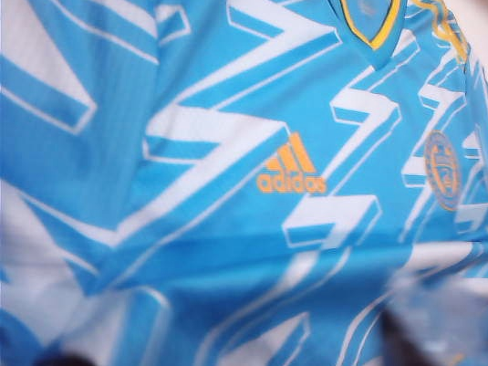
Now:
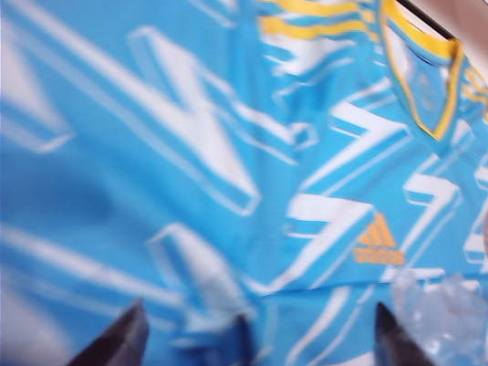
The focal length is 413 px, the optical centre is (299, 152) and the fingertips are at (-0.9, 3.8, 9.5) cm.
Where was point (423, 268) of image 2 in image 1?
[350, 196]
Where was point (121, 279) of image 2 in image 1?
out of view
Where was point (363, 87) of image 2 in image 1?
out of view
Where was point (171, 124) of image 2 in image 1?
out of view
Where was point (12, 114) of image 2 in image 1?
out of view
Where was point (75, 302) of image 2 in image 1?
out of view
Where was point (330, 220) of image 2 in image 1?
[222, 141]
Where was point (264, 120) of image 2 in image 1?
out of view
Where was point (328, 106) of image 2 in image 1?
out of view
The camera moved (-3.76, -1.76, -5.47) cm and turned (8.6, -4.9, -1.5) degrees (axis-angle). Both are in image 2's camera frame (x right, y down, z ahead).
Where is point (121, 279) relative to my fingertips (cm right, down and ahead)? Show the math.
Match in image 1: out of view, so can't triangulate
Estimated depth ≈ 15.7 cm
Right of the camera = (x - centre x) · depth / focal length = (121 - 299) · 15.7 / 413 = -6.8 cm
Down from the camera = (y - centre y) · depth / focal length = (279 - 152) · 15.7 / 413 = 4.8 cm
From the fingertips = (right, down, depth) - fingertips = (-6.8, 4.8, 15.7) - (-0.9, 3.8, 9.5) = (-5.9, 1.0, 6.2) cm
If I closed now, would that point be between the fingertips? no
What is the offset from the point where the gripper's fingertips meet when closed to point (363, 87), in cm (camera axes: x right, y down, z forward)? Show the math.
Match in image 1: out of view, so can't triangulate
Estimated depth ≈ 31.0 cm
Right of the camera = (x - centre x) · depth / focal length = (363 - 299) · 31.0 / 413 = 4.8 cm
Down from the camera = (y - centre y) · depth / focal length = (87 - 152) · 31.0 / 413 = -4.9 cm
From the fingertips = (right, down, depth) - fingertips = (4.8, -4.9, 31.0) - (-0.9, 3.8, 9.5) = (5.7, -8.7, 21.5) cm
If I closed now, would that point be between the fingertips? no
